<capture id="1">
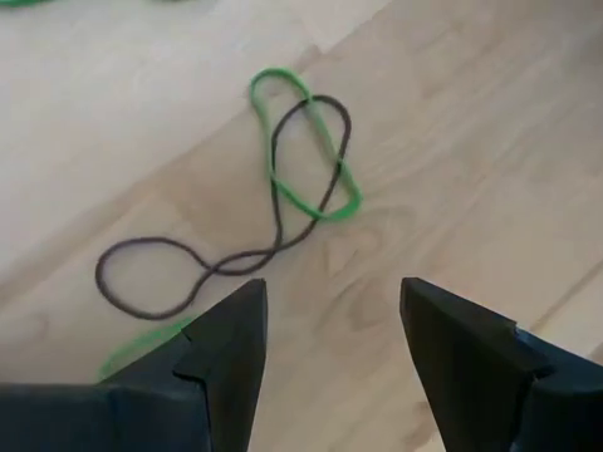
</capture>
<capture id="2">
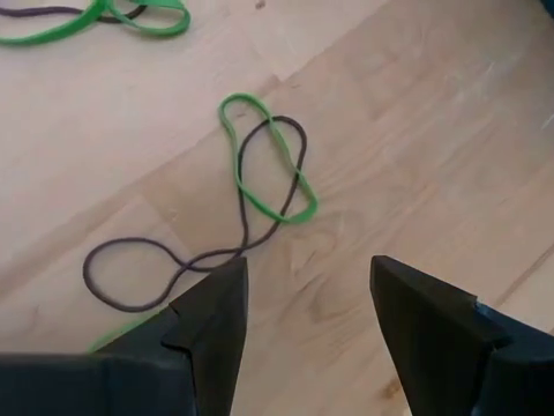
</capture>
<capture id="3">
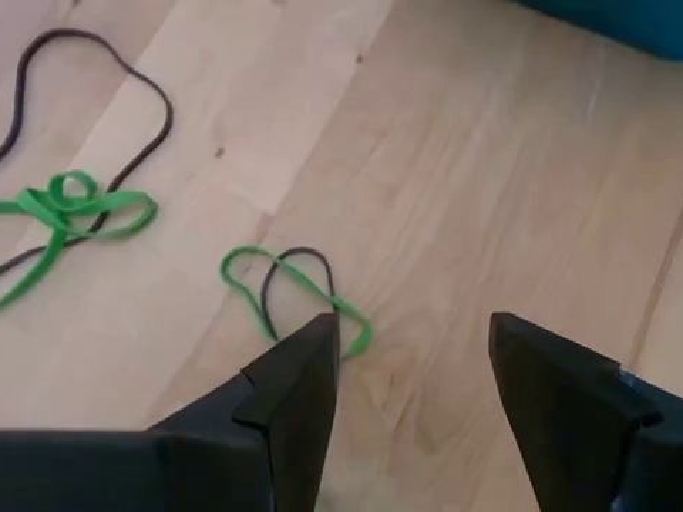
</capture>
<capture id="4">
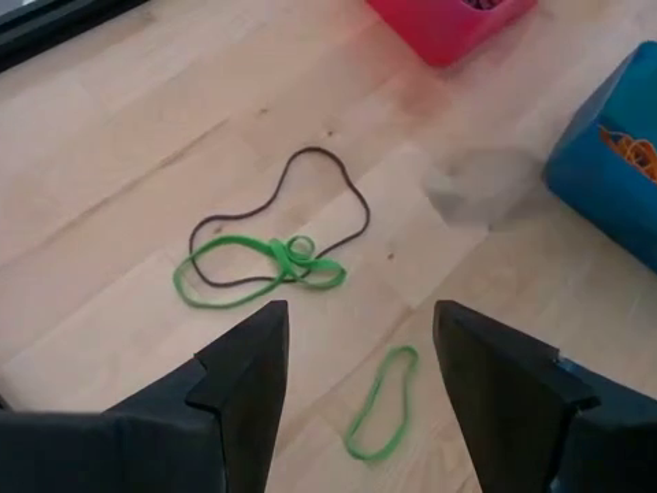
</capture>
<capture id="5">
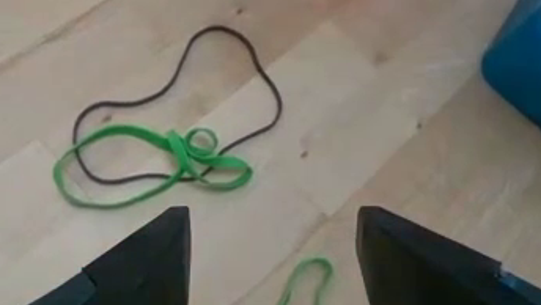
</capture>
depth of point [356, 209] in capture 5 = 31.1 centimetres
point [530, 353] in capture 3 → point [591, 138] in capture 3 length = 20.0 centimetres
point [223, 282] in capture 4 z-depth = 27.8 centimetres
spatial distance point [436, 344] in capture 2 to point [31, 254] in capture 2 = 17.9 centimetres
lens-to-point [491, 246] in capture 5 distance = 33.2 centimetres
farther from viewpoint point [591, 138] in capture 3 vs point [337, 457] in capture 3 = point [591, 138] in capture 3
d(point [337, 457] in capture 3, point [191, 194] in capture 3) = 13.7 centimetres
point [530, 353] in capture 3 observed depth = 8.3 centimetres
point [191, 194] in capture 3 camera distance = 21.9 centimetres
